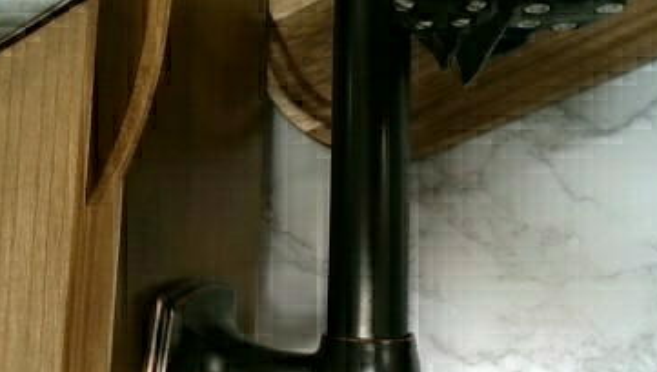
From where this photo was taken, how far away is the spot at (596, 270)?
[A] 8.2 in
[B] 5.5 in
A
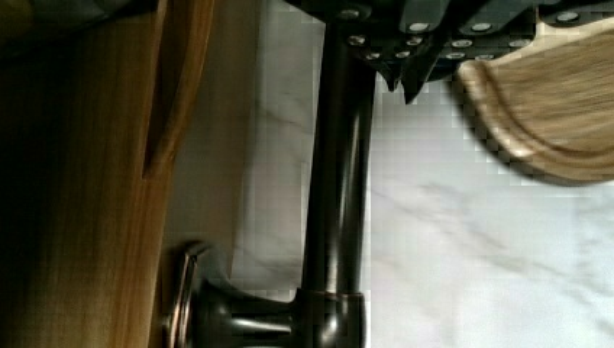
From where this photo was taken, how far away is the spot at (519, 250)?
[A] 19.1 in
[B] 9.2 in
B
